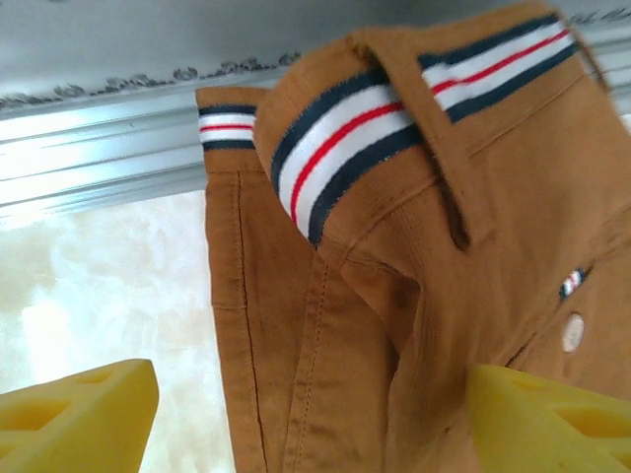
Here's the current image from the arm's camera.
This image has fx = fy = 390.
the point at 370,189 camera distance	9.6cm.
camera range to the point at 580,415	7.1cm.
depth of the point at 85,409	6.7cm.
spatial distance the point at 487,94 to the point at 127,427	12.5cm.
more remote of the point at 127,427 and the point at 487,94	The point at 487,94.
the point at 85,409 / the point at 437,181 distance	9.0cm.
